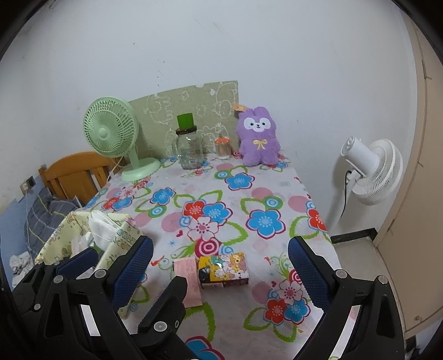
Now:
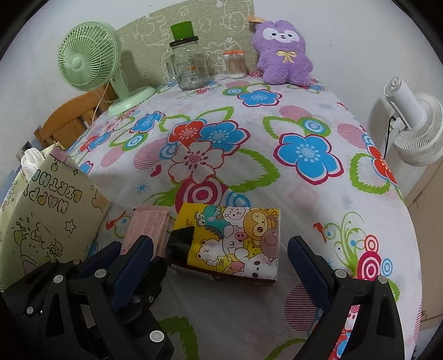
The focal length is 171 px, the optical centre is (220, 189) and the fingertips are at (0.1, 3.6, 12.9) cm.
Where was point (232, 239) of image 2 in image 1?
[227, 266]
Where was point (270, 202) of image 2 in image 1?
[242, 249]
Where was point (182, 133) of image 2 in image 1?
[191, 210]
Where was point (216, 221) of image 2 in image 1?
[218, 261]
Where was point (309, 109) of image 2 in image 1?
[271, 188]
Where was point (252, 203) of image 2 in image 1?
[234, 250]
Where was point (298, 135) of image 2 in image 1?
[261, 211]
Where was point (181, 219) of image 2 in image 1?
[202, 262]
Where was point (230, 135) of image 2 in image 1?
[221, 212]
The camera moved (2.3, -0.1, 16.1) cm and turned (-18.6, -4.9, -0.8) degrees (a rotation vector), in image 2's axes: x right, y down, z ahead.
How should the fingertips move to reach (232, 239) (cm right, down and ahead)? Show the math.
Same point in image 1: (227, 266)
Lens distortion: too large to triangulate
Estimated depth ≈ 10.2 cm
Right of the camera = (x - centre x) × depth / focal length = (232 - 220) × 10.2 / 171 = 0.7 cm
Down from the camera = (y - centre y) × depth / focal length = (239 - 189) × 10.2 / 171 = 3.0 cm
From the fingertips = (right, down, depth) - fingertips = (0.7, 3.0, 10.2) - (0.1, 3.6, 12.9) = (0.6, -0.6, -2.7) cm
Between the fingers? maybe
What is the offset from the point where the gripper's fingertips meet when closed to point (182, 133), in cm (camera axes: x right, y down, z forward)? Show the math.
Same point in image 1: (191, 210)
Lens distortion: too large to triangulate
Estimated depth ≈ 23.6 cm
Right of the camera ≈ -5.5 cm
Down from the camera ≈ -8.2 cm
From the fingertips = (right, down, depth) - fingertips = (-5.5, -8.2, 23.6) - (0.1, 3.6, 12.9) = (-5.6, -11.8, 10.7) cm
Between the fingers? no
